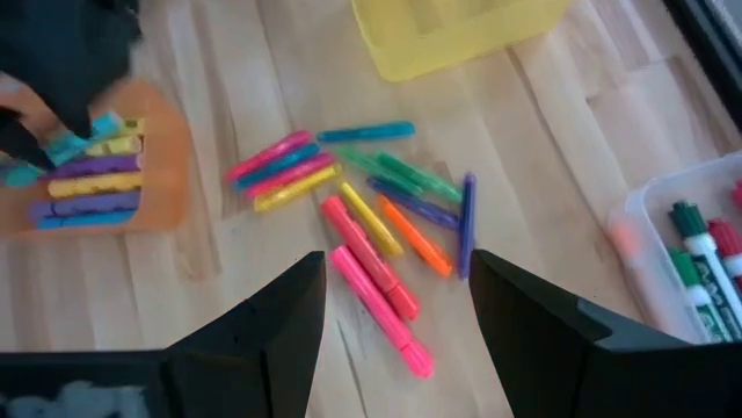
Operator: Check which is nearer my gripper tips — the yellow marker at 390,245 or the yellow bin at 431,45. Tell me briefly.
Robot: Should be the yellow marker.
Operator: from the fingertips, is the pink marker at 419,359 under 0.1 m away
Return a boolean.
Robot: false
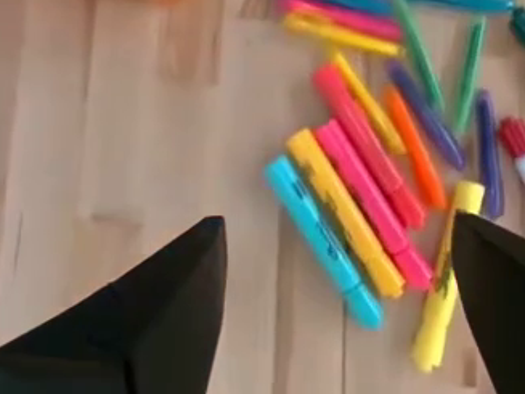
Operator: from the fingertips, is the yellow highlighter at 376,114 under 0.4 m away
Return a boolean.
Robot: true
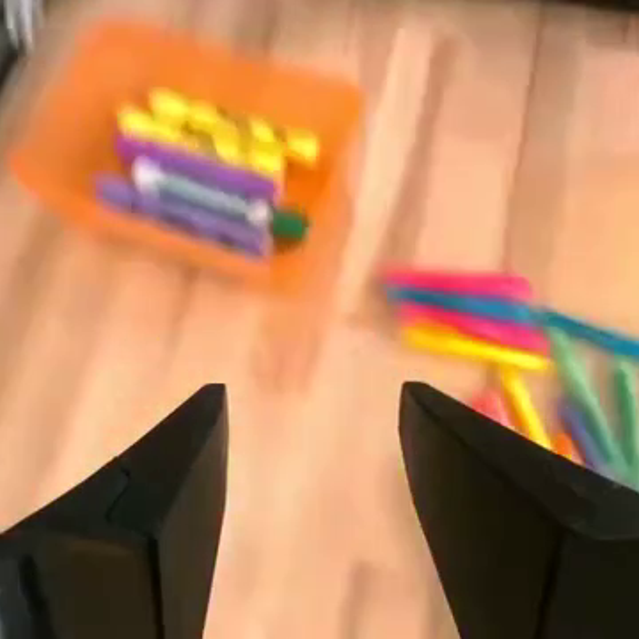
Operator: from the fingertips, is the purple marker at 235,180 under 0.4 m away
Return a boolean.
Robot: true
